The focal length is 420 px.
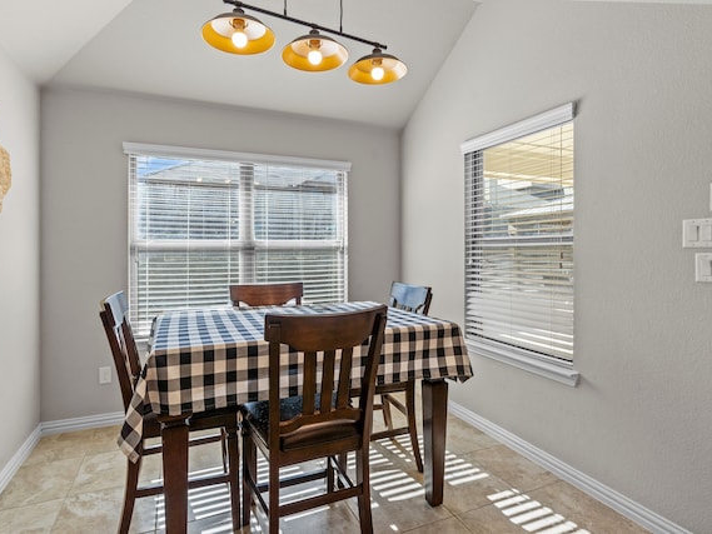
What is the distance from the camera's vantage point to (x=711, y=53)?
170 cm

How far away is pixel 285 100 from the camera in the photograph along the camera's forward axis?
131 inches

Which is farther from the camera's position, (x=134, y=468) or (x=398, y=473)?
(x=398, y=473)

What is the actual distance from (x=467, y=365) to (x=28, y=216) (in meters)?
2.69

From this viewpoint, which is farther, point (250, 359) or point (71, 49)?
point (71, 49)

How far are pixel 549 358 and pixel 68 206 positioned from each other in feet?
10.6

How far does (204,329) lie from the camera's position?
1.87m

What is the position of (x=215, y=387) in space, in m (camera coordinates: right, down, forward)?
(-0.52, 0.44, 1.54)

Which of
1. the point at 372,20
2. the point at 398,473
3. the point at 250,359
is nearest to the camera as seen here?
the point at 250,359

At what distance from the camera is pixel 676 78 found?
71.5 inches

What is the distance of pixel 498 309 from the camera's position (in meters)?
2.87

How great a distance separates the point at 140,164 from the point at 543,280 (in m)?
2.82

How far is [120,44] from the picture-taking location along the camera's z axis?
2669 mm

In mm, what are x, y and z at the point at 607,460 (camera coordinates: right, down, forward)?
(1227, 948, 2114)

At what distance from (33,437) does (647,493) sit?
134 inches

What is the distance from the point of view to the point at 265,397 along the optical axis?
162 cm

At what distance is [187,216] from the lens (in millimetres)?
3174

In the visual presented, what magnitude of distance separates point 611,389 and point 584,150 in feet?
3.94

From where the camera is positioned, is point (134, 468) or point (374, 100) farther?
point (374, 100)

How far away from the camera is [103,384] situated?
2.94 meters

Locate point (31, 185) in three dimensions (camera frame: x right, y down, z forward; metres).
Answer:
(-2.04, -0.51, 2.60)

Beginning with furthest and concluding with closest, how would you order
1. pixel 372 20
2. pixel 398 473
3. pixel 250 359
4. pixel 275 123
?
pixel 275 123
pixel 372 20
pixel 398 473
pixel 250 359

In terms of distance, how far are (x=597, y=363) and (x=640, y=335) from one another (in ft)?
0.90
